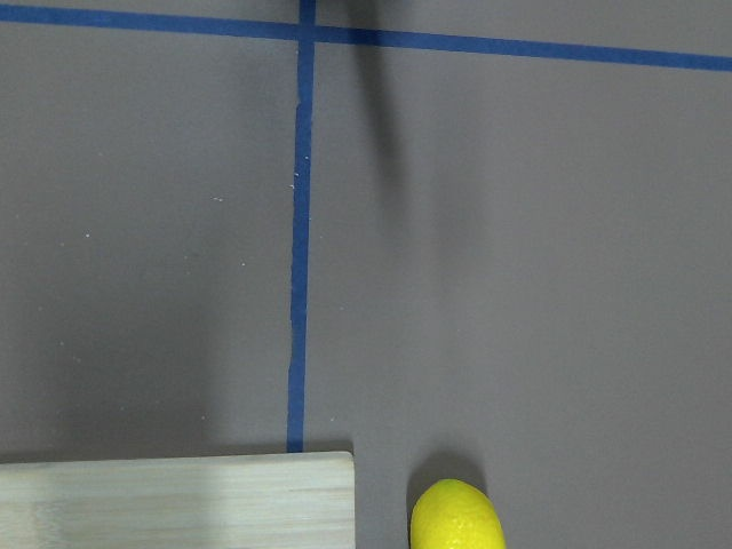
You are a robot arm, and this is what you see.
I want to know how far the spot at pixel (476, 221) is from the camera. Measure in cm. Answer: I'd estimate 33.6 cm.
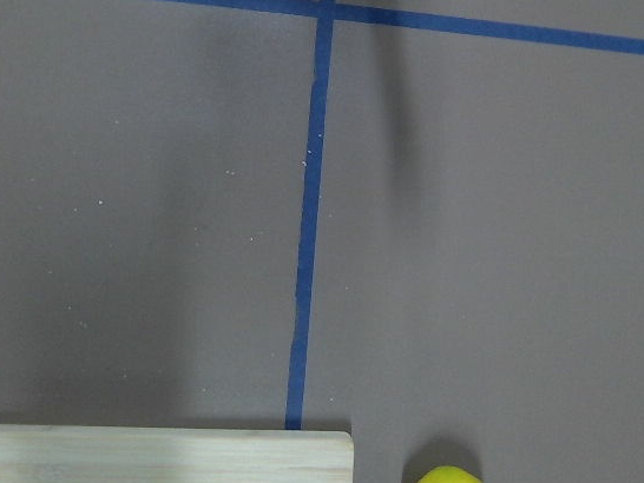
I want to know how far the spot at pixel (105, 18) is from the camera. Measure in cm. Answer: I'd estimate 32.0 cm.
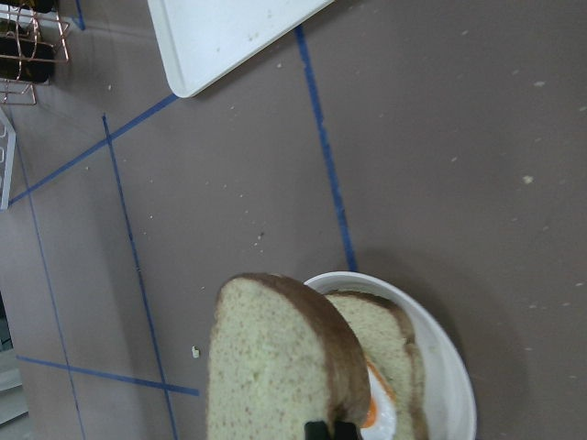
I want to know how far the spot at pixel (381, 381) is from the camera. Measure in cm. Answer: I'd estimate 35.6 cm.
